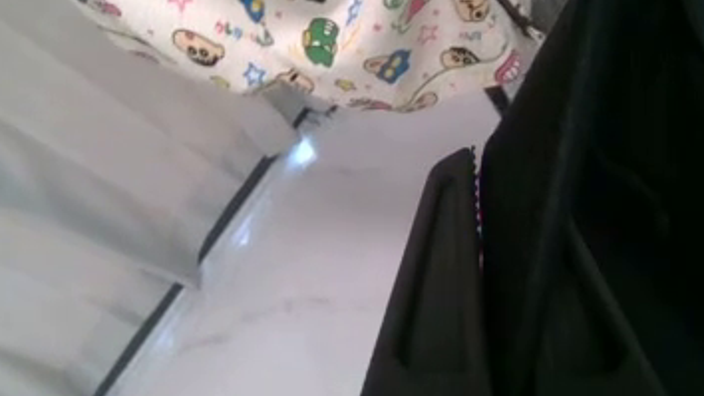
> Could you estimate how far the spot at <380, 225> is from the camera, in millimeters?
1426
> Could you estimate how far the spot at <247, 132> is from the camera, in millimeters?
1640
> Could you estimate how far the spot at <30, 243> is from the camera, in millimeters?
1410
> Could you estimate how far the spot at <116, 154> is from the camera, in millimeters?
1474
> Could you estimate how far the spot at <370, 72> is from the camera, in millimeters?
683
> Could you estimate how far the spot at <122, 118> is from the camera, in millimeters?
1448
